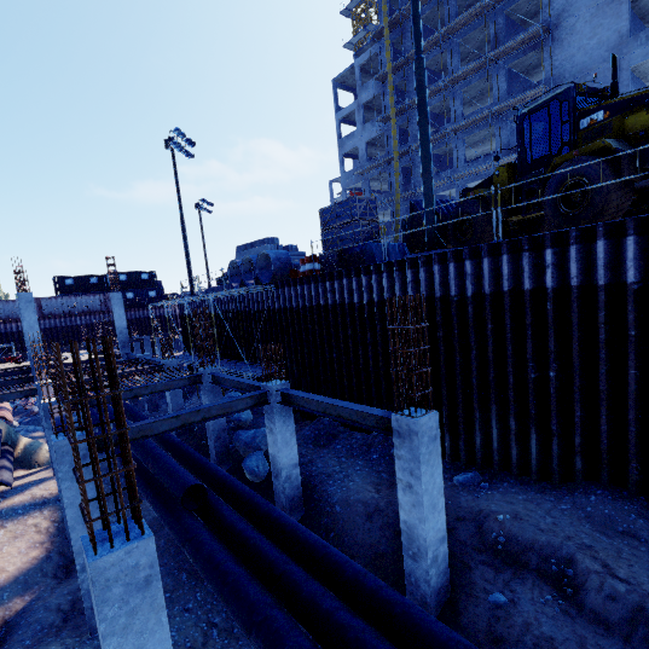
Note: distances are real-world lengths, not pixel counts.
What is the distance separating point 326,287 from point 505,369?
758 centimetres

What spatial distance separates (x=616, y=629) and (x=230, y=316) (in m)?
19.9

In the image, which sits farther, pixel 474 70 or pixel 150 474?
pixel 474 70

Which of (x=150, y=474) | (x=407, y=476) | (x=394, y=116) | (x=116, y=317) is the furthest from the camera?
(x=394, y=116)

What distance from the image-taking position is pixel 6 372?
2274cm

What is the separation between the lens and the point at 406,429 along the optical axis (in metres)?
6.91

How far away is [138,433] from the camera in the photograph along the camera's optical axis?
28.7 ft

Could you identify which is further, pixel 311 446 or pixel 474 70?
pixel 474 70

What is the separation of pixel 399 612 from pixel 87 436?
542 centimetres

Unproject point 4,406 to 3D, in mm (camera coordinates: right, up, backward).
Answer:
(-24785, -6435, -29549)

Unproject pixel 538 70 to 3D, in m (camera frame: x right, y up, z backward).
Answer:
(18.23, 21.55, -34.16)

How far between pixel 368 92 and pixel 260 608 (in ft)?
157

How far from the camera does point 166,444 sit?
1542 centimetres

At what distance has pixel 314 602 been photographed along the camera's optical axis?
6371 millimetres

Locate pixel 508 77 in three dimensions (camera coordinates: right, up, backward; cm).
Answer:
(1519, 2032, -3312)

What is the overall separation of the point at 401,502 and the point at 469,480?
391 cm

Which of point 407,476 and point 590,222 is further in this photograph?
point 590,222

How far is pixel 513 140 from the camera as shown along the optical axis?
110 ft

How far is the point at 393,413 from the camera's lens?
23.5 feet

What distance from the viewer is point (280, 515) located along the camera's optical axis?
9.11 meters

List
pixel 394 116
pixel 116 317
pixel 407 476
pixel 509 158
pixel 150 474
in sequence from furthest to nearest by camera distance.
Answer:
pixel 394 116 → pixel 509 158 → pixel 116 317 → pixel 150 474 → pixel 407 476

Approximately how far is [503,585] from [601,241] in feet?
23.4

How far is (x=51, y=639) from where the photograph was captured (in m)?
8.43
